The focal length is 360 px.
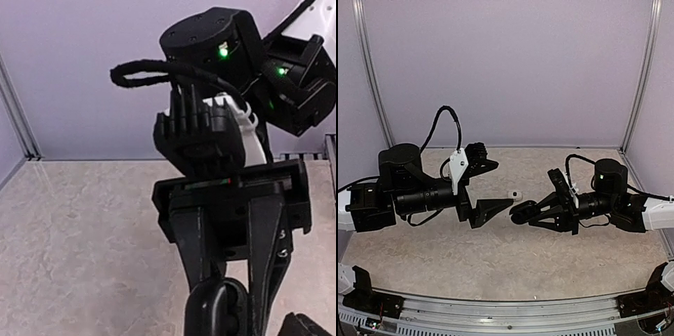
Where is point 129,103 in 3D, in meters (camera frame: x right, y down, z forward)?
(-0.084, -0.141, 0.788)

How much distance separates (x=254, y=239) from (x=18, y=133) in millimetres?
844

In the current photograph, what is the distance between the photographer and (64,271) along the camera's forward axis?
1.788 feet

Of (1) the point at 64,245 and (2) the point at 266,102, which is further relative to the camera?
(1) the point at 64,245

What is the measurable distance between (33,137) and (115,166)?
0.986 feet

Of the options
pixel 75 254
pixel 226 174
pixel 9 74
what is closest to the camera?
pixel 226 174

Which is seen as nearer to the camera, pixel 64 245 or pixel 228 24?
pixel 228 24

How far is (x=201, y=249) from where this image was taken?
7.67 inches

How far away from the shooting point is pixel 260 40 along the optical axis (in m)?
0.254

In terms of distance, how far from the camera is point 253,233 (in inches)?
7.36

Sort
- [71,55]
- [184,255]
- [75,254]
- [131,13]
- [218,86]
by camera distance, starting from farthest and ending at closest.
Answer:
[71,55] > [131,13] > [75,254] > [184,255] > [218,86]

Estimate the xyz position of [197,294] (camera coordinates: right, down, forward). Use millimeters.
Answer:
(14, 59, 162)

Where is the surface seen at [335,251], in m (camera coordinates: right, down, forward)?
(0.244, 0.120, 0.479)

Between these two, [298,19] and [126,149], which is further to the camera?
[126,149]

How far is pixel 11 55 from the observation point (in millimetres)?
785

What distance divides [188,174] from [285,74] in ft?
0.420

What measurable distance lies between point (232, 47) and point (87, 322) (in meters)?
0.401

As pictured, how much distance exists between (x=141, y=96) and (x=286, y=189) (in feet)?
1.965

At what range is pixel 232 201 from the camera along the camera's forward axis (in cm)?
20.9

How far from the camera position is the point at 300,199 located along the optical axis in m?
0.212

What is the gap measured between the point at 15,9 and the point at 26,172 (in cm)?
38.8

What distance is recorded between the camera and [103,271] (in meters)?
0.534

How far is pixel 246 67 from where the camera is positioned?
0.830 ft
